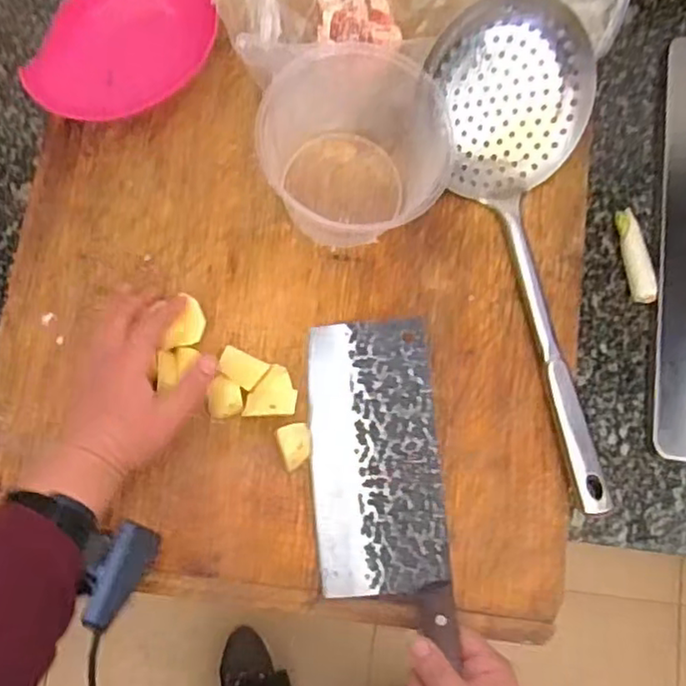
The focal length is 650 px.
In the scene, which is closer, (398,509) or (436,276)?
(398,509)

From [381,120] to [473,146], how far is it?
0.269 ft

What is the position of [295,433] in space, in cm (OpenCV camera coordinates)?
(-3.7, 6.9, 48.5)

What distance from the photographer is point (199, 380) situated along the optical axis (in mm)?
444

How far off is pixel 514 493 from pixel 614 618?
1.01 m

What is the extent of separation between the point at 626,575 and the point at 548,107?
110.5 cm

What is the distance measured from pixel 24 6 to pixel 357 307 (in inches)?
15.96

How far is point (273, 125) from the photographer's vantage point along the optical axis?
1.609ft

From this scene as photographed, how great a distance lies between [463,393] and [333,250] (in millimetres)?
156

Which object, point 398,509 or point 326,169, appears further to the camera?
point 326,169

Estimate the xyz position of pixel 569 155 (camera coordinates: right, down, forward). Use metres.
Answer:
(0.182, -0.150, 0.564)

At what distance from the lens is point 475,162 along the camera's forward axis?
56.7cm

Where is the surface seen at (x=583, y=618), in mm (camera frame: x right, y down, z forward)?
(493, 567, 1326)

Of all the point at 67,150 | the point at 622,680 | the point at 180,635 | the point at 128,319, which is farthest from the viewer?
the point at 622,680

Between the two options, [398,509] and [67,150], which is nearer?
[398,509]

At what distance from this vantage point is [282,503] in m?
0.49

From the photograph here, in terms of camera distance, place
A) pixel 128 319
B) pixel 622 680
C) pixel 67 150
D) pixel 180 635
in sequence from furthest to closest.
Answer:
pixel 622 680
pixel 180 635
pixel 67 150
pixel 128 319

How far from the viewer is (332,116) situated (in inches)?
21.42

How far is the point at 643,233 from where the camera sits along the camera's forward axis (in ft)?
1.96

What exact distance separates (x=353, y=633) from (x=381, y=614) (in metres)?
0.82

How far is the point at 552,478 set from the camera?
51.6 cm

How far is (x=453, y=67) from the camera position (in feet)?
1.75

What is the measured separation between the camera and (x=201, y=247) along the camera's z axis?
527mm
